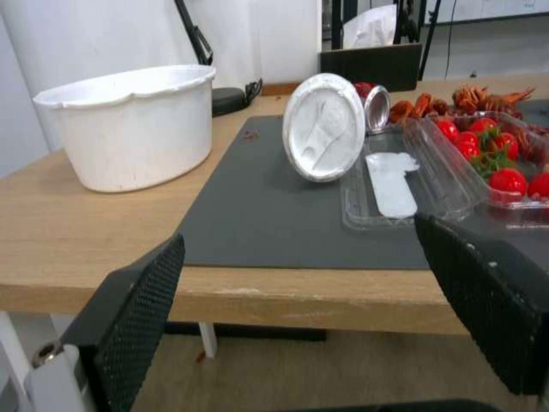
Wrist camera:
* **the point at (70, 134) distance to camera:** 32cm.
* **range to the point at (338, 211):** 27cm.
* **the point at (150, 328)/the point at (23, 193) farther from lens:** The point at (23, 193).
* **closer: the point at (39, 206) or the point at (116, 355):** The point at (116, 355).
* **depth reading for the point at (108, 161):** 33cm.
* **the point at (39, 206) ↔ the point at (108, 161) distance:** 11cm.
